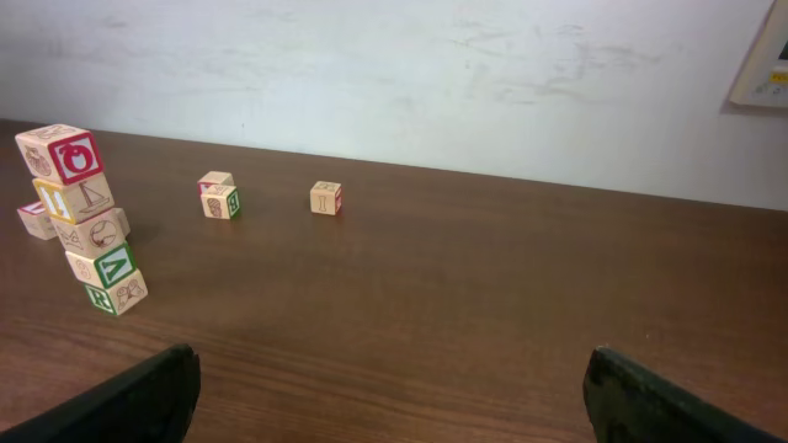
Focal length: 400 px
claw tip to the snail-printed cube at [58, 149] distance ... 11.1 in
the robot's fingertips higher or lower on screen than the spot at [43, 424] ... higher
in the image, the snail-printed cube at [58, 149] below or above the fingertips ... above
